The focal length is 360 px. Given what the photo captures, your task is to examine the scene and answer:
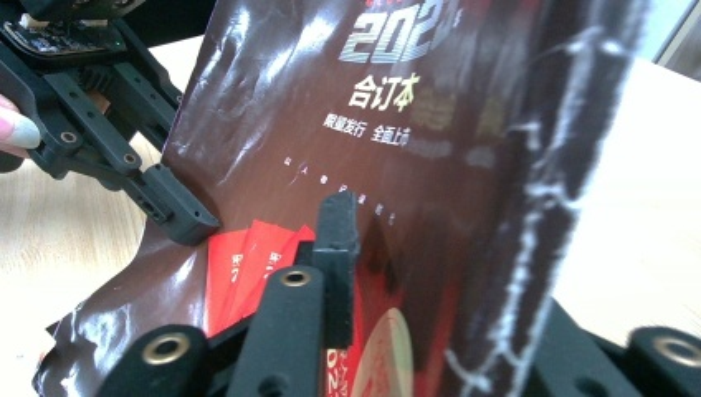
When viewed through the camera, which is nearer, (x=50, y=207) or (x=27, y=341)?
(x=27, y=341)

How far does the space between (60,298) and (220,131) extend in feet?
0.433

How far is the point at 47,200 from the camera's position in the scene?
0.801ft

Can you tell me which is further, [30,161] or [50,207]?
[30,161]

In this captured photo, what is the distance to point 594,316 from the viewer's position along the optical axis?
0.185m

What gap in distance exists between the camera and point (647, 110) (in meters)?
0.305

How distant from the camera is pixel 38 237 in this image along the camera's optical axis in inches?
8.84

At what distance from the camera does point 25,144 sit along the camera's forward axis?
0.133 meters

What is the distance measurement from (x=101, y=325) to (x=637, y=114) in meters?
0.411

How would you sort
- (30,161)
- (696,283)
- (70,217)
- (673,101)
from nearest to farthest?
(696,283) < (70,217) < (30,161) < (673,101)

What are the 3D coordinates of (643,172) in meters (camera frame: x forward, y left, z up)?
(0.255, -0.211, 0.018)

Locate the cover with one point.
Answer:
(364, 124)

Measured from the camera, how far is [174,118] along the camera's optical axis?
18.2 cm

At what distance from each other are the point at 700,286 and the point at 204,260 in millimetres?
267

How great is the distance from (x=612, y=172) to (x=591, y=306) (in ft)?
0.386

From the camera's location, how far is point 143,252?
0.206m

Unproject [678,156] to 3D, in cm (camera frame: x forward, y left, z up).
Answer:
(26.6, -24.5, 3.1)

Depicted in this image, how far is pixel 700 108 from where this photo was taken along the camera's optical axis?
306 mm
